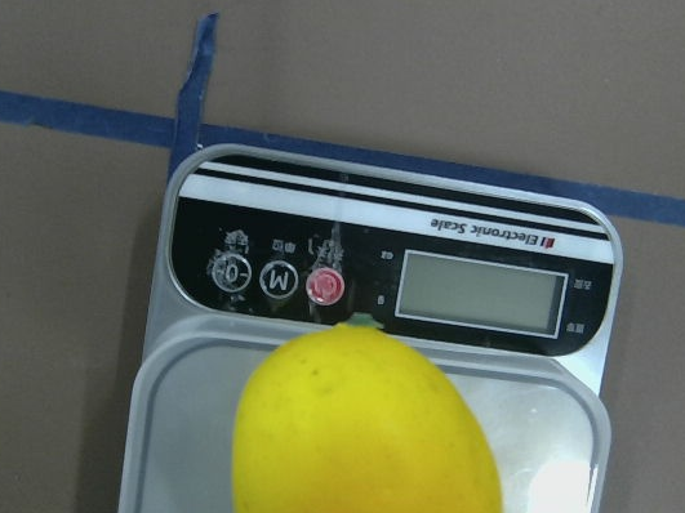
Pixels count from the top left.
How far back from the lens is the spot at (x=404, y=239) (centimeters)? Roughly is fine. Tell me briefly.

Measured from the camera, the spot at (x=404, y=239) is 19 centimeters away.

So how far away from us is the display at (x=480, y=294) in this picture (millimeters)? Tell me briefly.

The camera sees the display at (x=480, y=294) at a depth of 199 millimeters.

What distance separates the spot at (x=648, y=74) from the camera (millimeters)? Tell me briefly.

The distance from the camera to the spot at (x=648, y=74) is 219 millimeters.

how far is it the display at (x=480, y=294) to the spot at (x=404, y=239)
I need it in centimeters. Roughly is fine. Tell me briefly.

From the display at (x=480, y=294) to the spot at (x=404, y=239) it is 3 centimeters.

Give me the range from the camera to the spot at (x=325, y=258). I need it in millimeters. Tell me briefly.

Measured from the camera, the spot at (x=325, y=258) is 193 millimeters away.

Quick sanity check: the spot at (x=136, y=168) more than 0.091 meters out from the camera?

yes

